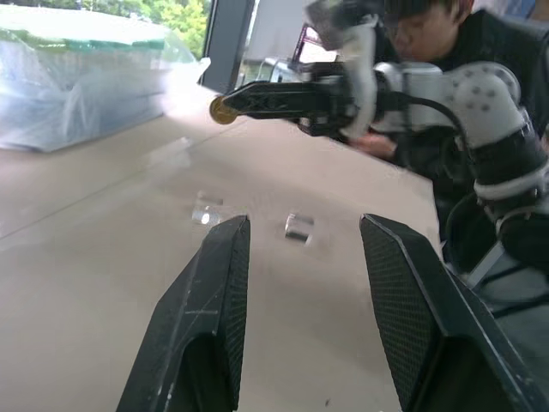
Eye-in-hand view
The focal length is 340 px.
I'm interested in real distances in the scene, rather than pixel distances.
- dist the spot at pixel (218,264) to the spot at pixel (497,112): 28.7 cm
- the gold coin at (221,109) z distance from camera: 26.3 cm
- depth at the spot at pixel (537,146): 27.5 cm
- nearer item, the spot at pixel (218,264) vs the spot at pixel (463,144): the spot at pixel (218,264)
